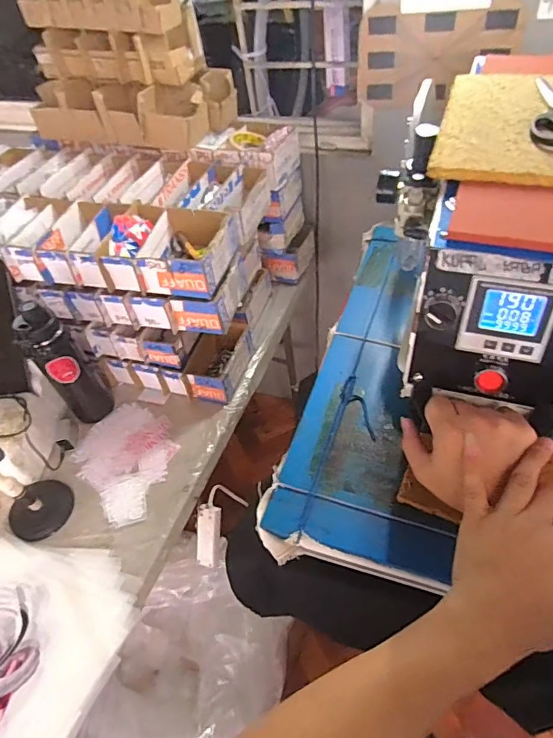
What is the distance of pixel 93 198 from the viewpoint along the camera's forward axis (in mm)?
951

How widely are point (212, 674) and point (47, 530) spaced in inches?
18.51

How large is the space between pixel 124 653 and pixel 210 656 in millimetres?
272

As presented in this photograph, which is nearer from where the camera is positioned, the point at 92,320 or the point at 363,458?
the point at 363,458

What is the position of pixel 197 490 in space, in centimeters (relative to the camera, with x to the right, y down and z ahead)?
(-14.5, 22.4, 85.0)

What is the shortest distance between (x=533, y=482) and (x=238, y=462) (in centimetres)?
147.6

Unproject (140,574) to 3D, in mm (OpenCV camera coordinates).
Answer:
(-220, 337, 757)

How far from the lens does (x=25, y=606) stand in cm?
73.4

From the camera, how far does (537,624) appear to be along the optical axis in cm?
30.3

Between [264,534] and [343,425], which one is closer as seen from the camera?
[264,534]

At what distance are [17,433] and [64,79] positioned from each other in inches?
29.87

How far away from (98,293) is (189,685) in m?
0.858

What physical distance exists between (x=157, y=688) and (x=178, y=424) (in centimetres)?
63.5

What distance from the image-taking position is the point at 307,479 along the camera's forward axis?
526mm

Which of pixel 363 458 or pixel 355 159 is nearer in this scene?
pixel 363 458

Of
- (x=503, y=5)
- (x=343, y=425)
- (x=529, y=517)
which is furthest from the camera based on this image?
(x=503, y=5)

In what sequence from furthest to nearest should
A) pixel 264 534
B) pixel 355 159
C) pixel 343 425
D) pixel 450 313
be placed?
pixel 355 159
pixel 343 425
pixel 264 534
pixel 450 313

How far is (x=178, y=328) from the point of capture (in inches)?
33.67

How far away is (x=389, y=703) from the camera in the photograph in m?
0.305

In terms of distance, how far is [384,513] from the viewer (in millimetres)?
487

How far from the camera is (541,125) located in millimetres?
455

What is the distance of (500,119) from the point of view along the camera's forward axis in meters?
0.485

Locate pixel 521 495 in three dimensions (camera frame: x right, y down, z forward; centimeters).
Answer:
(19.7, 10.2, 35.3)
